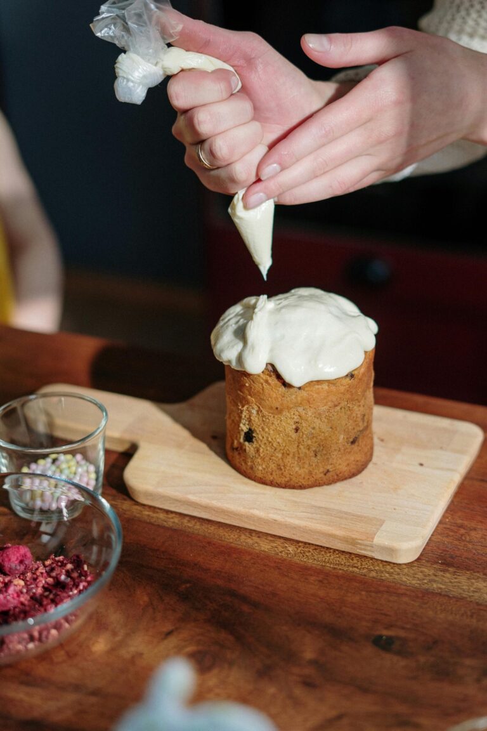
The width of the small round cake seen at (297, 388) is 8 centimetres.
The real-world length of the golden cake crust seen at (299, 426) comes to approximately 8 centimetres.
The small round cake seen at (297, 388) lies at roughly 66 centimetres from the camera.
